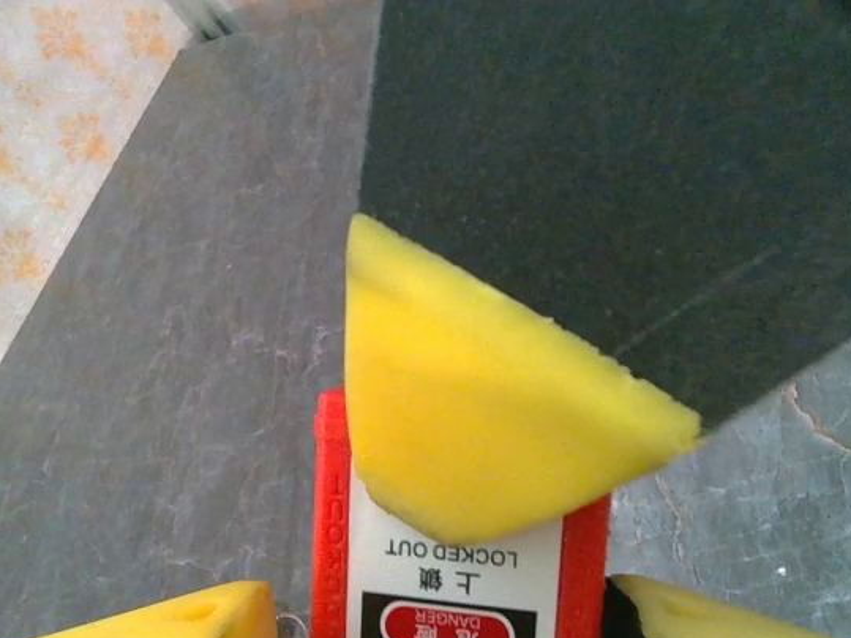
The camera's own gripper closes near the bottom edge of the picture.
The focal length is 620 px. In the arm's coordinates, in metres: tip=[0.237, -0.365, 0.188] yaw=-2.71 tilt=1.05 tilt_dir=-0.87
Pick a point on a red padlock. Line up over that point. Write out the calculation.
Red padlock: pixel (452, 624)
Going straight down, the gripper lands at: (428, 610)
Error right in the image ≈ 0.006 m
Error up in the image ≈ -0.004 m
Image right, in the arm's axes = (cos(yaw), sin(yaw)) = (cos(-2.71), sin(-2.71)) = (-0.908, -0.418)
Image up, in the arm's axes = (-sin(yaw), cos(yaw)) = (0.418, -0.908)
Move = error right * image right + error up * image up = 0.006 * (-0.908, -0.418) + (-0.004) * (0.418, -0.908) = (-0.007, 0.001) m
Target = tip + move = (0.237, -0.365) + (-0.007, 0.001) = (0.230, -0.364) m
Distance to move = sqrt((-0.007)^2 + 0.001^2) = 0.007 m
Lined up to begin with (within 0.02 m)? 0.007 < 0.02, so yes
